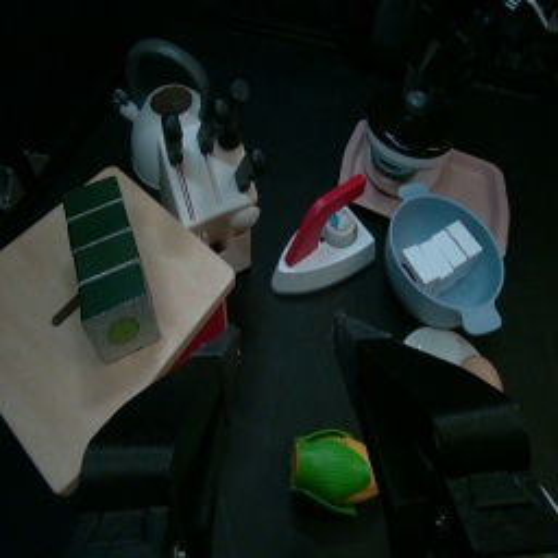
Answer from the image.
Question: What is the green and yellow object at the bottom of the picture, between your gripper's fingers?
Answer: It looks like a toy ear of corn with green husks.

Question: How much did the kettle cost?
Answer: I can't tell what the kettle cost just from looking at it.

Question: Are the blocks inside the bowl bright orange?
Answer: No, they're white.

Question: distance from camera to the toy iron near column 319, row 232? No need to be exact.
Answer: Its depth is about 38cm.

